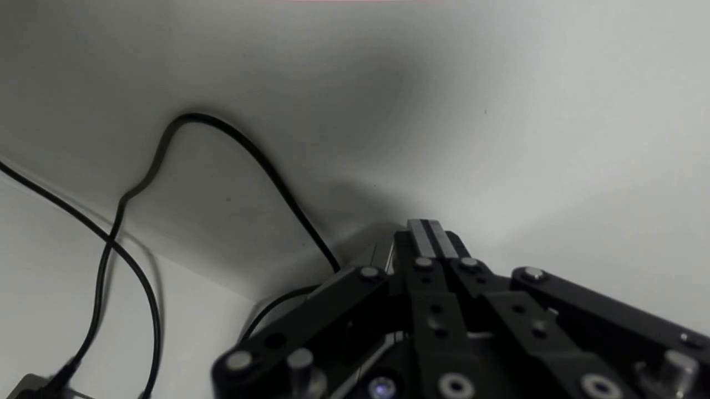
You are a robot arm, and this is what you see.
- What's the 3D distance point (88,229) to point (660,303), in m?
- 0.563 m
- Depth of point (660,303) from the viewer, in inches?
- 10.9 in
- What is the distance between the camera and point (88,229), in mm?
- 449 mm
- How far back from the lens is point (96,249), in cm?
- 44.4 cm
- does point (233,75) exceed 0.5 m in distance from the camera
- No
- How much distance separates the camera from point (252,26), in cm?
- 20.7 cm
